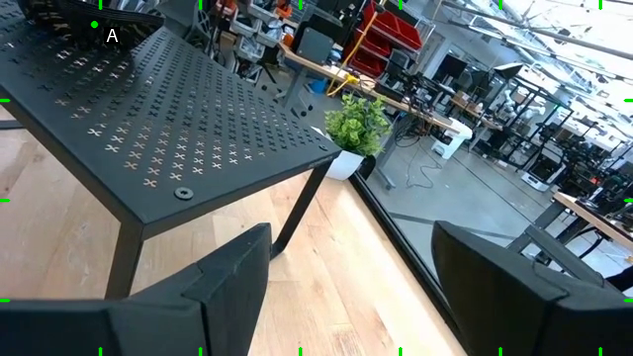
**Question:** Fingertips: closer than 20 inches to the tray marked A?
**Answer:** yes

